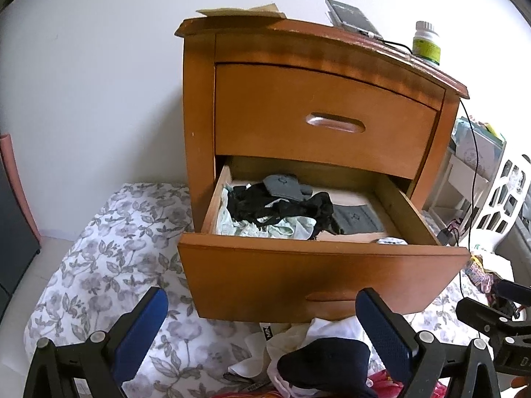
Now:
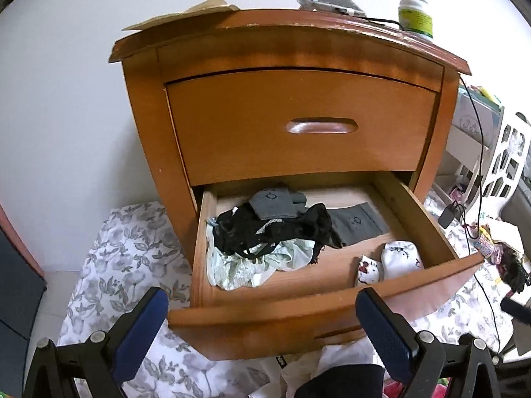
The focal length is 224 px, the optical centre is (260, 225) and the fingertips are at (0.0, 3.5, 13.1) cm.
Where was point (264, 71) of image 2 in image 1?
[296, 69]
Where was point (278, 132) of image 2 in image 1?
[298, 121]
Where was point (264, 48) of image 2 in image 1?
[299, 51]
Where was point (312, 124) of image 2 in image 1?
[327, 120]
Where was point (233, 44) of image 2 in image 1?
[276, 43]
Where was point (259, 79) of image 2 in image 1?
[291, 74]
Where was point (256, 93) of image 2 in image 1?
[287, 85]
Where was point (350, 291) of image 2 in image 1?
[346, 245]
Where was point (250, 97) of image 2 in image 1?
[281, 87]
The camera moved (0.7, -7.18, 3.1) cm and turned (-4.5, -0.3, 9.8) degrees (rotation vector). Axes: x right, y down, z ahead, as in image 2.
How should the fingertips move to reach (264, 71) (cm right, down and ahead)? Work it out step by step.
Same point in image 1: (296, 69)
Lens distortion: too large to triangulate
Depth ~ 20.8 cm
Right of the camera ~ 0.5 cm
Down from the camera ~ -17.2 cm
Offset = (right, down, depth) - fingertips = (0.5, -17.2, 20.8) - (0.0, 3.5, 13.1) = (0.5, -20.7, 7.7) cm
Would closing now pinch that exact spot? no
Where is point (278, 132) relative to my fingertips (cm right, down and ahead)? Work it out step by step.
Same point in image 1: (298, 121)
Lens distortion: too large to triangulate
Depth ~ 26.4 cm
Right of the camera ~ 2.2 cm
Down from the camera ~ -11.7 cm
Offset = (right, down, depth) - fingertips = (2.2, -11.7, 26.4) - (0.0, 3.5, 13.1) = (2.2, -15.2, 13.3) cm
Would closing now pinch that exact spot? no
